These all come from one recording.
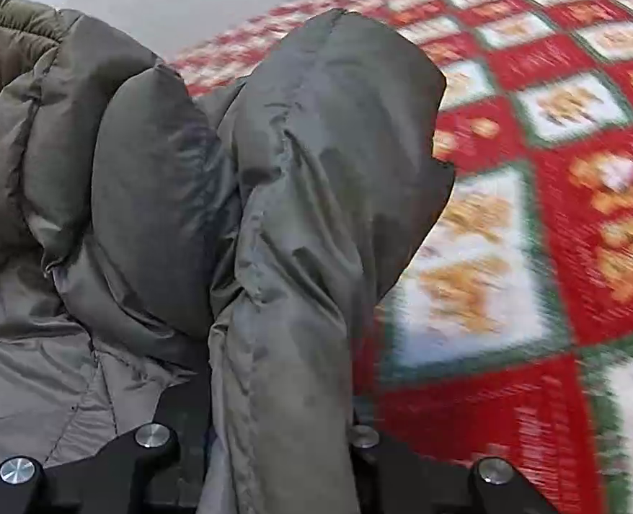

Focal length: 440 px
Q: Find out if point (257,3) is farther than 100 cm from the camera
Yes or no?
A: yes
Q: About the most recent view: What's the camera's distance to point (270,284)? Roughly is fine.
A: approximately 9 cm
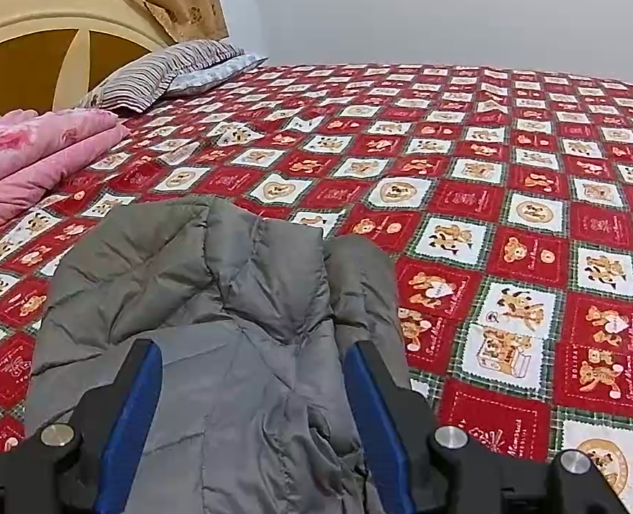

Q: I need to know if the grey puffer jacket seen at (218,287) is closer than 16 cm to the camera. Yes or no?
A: no
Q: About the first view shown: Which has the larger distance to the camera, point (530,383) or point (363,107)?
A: point (530,383)
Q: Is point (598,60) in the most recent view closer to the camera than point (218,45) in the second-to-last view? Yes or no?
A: no
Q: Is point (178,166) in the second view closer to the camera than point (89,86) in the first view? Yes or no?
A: no
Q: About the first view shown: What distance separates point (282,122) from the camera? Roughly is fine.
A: approximately 10 cm
